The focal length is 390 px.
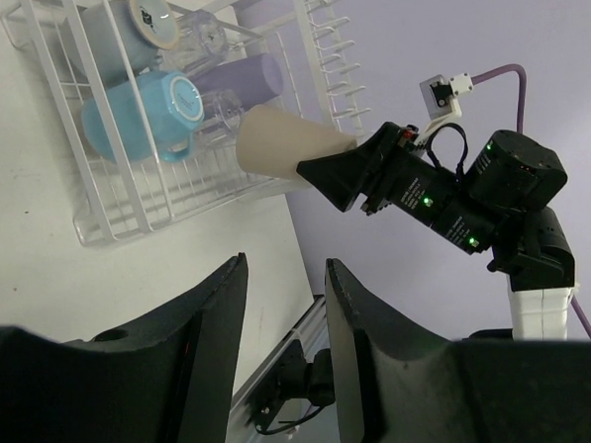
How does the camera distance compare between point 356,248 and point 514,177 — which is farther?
point 356,248

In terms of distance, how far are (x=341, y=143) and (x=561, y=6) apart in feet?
1.793

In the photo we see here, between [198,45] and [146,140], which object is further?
[198,45]

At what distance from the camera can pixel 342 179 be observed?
0.408 m

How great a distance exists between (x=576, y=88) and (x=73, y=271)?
2.745 ft

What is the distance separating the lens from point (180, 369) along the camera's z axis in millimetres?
71

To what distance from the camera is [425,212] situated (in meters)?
0.394

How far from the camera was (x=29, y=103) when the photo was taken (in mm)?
408

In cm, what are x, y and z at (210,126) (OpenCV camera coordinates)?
(-10.8, -12.2, 49.4)

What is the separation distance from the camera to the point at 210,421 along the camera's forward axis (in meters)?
0.094

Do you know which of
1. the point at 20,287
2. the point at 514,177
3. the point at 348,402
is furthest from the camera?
the point at 20,287

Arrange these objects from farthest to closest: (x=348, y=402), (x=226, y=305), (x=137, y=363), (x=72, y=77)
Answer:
(x=72, y=77) → (x=226, y=305) → (x=348, y=402) → (x=137, y=363)

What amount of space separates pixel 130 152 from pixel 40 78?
132 millimetres

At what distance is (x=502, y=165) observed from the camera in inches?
12.96

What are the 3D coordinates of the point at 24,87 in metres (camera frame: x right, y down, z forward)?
(-0.286, -0.141, 0.407)

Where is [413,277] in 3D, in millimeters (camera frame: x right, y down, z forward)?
(269, 127, 880)

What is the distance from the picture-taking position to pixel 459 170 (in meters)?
0.393

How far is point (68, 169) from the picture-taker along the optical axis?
43.5cm

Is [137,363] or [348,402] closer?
[137,363]

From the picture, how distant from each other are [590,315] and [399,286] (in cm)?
37.7

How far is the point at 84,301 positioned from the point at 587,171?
839mm

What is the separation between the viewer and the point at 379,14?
0.769 meters

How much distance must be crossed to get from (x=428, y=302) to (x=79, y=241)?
72.3cm
